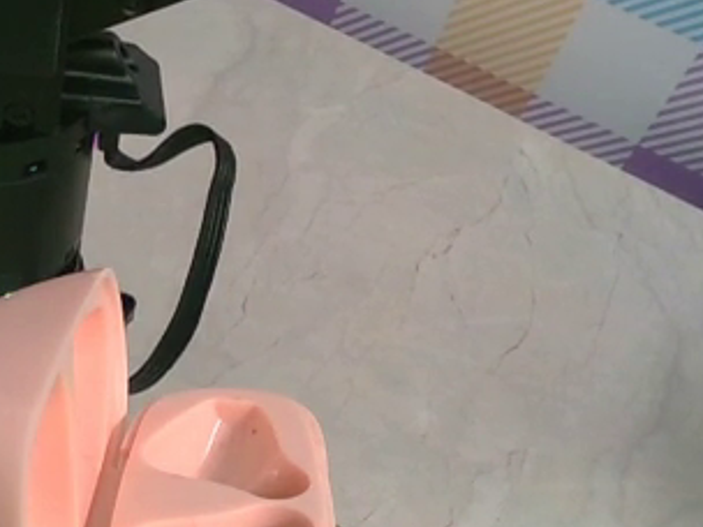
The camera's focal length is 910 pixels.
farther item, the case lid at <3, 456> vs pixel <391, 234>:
Pixel <391, 234>.
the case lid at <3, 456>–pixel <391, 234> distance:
48.2 cm.
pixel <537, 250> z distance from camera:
57.5 cm.
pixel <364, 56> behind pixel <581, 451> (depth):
21.9 cm.
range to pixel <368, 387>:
44.4 cm.
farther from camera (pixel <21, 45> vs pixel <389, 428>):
Pixel <389, 428>.
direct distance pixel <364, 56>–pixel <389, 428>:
34.1 cm.
